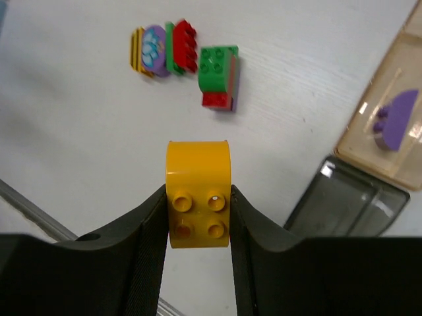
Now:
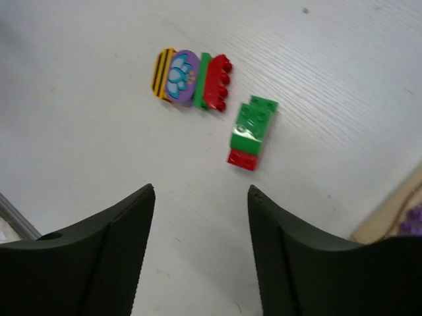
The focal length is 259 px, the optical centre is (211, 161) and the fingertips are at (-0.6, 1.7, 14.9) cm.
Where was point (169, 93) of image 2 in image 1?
[145, 64]
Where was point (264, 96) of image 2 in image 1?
[224, 45]
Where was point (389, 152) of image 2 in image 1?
[347, 65]
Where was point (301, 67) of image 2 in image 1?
[253, 15]
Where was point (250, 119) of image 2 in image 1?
[210, 58]
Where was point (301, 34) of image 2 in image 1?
out of view
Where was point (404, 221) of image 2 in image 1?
[376, 122]
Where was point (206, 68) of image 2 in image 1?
[172, 35]
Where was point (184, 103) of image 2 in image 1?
[160, 69]
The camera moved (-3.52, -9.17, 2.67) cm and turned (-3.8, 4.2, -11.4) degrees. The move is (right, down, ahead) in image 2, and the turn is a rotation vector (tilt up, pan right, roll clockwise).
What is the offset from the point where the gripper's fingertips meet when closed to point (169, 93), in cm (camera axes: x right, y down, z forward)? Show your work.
In image 1: (145, 64)
Lens distortion: small
Corrected for the turn = (145, 64) rotated by (3.8, -4.2, 11.4) degrees = (146, 28)
Shift in y = 28 - 93 = -65 px
Pixels from centre = 28 - 161 = -133 px
Depth = (focal length * move down - pixels from centre * move ahead) / shift = (259 * (-9.17) - (-133) * 2.67) / (-65) = (-2375.03 - (-355.11)) / (-65) = -2019.92 / (-65) = 31.1 cm
Right of the camera = (x - centre x) * depth / focal length = (169 - 211) * 31.1 / 259 = -5.0 cm
Down from the camera = (y - centre y) * depth / focal length = (93 - 161) * 31.1 / 259 = -8.2 cm
Offset = (right, down, depth) - fingertips = (-5.0, -8.2, 31.1) - (-0.6, 1.7, 14.9) = (-4.4, -9.9, 16.2) cm
Between the fingers? no
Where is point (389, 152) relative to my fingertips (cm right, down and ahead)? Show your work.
In image 1: (347, 65)
Lens distortion: small
Corrected for the turn = (347, 65) rotated by (3.8, -4.2, 11.4) degrees = (344, 76)
Shift in y = 76 - 152 = -76 px
Pixels from centre = 76 - 161 = -85 px
Depth = (focal length * move down - pixels from centre * move ahead) / shift = (259 * (-9.17) - (-85) * 2.67) / (-76) = (-2375.03 - (-226.95)) / (-76) = -2148.08 / (-76) = 28.3 cm
Right of the camera: about 19.7 cm
Down from the camera: about -1.1 cm
Offset = (right, down, depth) - fingertips = (19.7, -1.1, 28.3) - (-0.6, 1.7, 14.9) = (20.3, -2.8, 13.4) cm
Between the fingers? no
